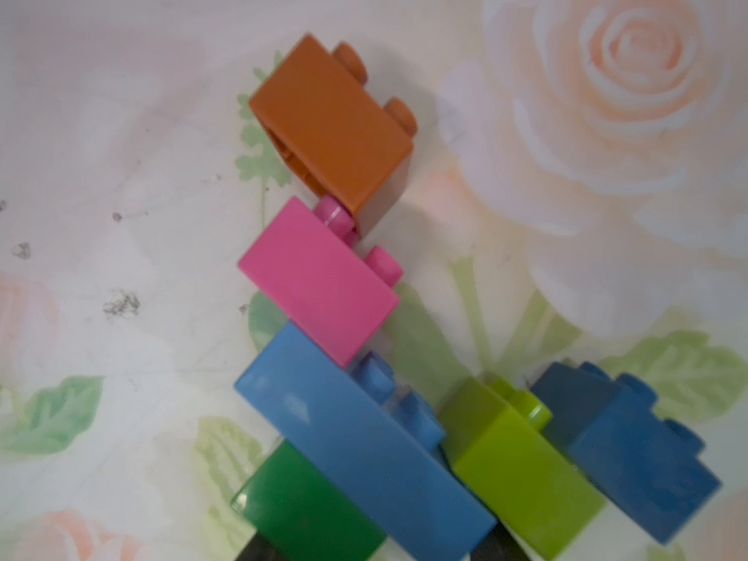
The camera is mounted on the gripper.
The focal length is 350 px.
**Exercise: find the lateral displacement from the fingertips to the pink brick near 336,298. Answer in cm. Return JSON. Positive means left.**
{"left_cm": 1.0}

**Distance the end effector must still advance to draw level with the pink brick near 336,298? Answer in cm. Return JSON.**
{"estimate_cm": 0.7}

